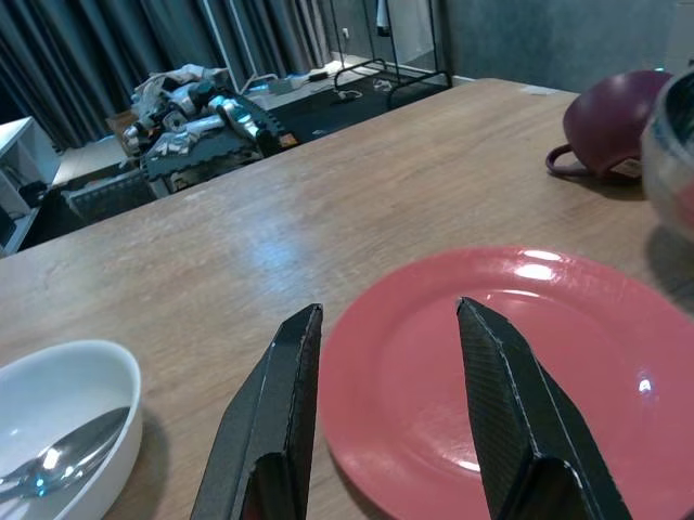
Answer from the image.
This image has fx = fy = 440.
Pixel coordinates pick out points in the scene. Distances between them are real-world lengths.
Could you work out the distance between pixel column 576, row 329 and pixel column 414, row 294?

3.9 inches

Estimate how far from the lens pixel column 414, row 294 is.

11.8 inches

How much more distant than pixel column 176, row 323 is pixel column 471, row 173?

3.8 inches

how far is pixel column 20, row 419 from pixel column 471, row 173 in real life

16.4 inches

